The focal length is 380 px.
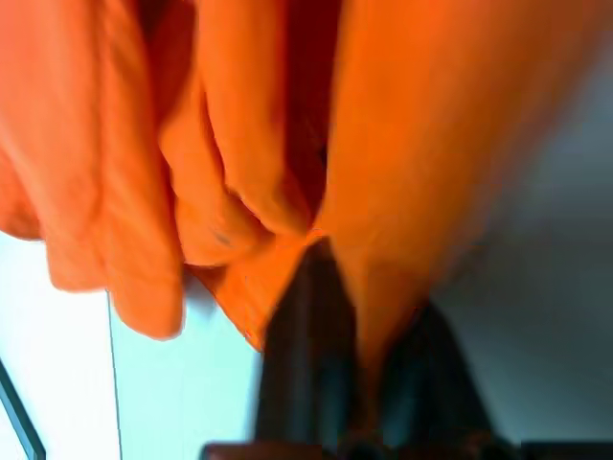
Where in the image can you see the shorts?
(240, 145)

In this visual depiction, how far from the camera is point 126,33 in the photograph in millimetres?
87

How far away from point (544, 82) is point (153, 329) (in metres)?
0.134

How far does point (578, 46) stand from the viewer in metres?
0.077

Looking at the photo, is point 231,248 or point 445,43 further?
point 231,248

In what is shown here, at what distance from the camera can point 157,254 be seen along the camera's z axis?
0.115 meters

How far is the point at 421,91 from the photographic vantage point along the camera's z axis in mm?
80

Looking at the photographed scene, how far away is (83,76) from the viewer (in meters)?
0.094

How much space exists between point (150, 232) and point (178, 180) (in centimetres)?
2.1

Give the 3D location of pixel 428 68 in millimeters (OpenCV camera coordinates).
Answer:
(26, -34, 78)

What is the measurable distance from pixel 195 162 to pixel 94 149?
0.115 ft

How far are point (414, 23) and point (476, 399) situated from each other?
7.1cm

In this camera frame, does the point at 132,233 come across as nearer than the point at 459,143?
No

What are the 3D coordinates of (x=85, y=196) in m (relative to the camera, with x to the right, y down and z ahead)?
(-0.067, -0.011, 0.115)

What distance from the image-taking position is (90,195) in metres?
0.115

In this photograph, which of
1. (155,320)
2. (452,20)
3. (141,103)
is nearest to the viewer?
(452,20)

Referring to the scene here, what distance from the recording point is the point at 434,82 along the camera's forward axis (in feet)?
0.259

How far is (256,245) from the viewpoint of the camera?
0.104m
